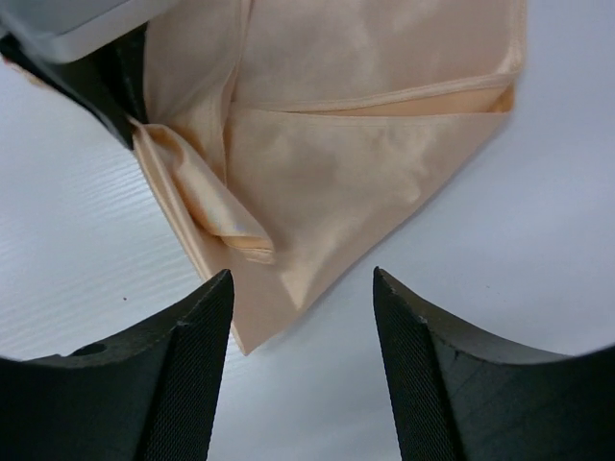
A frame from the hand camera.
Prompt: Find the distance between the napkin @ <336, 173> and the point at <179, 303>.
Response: About 15.4 centimetres, straight-line.

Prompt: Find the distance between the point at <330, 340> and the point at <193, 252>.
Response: About 10.2 centimetres, straight-line.

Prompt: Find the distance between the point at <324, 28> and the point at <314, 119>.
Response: About 6.2 centimetres, straight-line.

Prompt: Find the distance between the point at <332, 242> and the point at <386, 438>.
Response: About 12.9 centimetres, straight-line.

